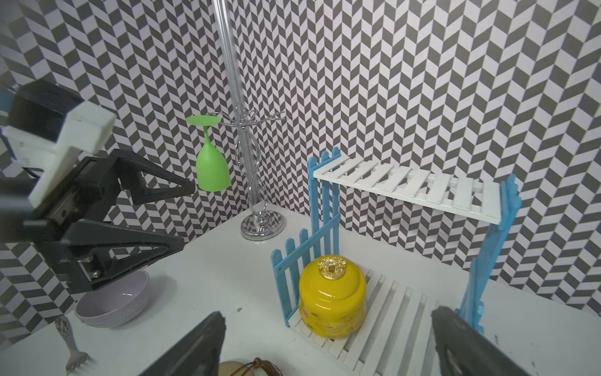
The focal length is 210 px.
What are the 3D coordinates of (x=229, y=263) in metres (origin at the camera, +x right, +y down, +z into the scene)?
(-0.227, 0.171, 0.567)

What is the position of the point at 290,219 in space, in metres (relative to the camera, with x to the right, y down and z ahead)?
(-0.080, 0.079, 0.751)

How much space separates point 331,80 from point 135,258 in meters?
0.522

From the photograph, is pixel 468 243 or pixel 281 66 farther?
pixel 281 66

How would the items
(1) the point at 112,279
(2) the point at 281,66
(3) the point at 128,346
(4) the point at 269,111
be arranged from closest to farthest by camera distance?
(1) the point at 112,279 < (3) the point at 128,346 < (2) the point at 281,66 < (4) the point at 269,111

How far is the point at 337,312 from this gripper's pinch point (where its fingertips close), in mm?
288

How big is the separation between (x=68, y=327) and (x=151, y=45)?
0.623 meters

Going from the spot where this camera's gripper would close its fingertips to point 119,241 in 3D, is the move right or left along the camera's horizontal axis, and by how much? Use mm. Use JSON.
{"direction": "left", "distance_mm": 180}

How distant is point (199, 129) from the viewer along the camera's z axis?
68.7 centimetres

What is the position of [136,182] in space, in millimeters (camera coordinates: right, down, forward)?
(-220, -15, 259)

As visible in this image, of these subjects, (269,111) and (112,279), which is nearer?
(112,279)

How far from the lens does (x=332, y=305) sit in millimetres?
351

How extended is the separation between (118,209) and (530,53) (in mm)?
931

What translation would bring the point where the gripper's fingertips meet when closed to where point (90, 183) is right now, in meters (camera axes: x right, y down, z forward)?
(-0.223, -0.063, 0.111)

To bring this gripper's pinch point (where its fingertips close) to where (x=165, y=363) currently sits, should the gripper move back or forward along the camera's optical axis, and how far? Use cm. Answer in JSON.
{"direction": "back", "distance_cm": 3.2}

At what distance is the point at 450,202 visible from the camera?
0.278 metres

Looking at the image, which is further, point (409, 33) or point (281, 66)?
point (281, 66)

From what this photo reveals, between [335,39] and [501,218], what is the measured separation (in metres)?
0.480

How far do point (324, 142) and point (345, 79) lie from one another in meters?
0.163

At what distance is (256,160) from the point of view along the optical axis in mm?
810

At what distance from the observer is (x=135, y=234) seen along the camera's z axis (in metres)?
0.199

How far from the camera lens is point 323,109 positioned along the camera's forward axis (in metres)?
0.580

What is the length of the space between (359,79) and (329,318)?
48.4 centimetres

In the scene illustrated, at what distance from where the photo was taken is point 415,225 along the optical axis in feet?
1.841

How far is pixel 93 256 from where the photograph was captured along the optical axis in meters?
0.192

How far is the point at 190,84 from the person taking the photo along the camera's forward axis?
0.630 metres

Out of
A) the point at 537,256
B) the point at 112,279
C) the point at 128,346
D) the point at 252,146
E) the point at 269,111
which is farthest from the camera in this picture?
the point at 252,146
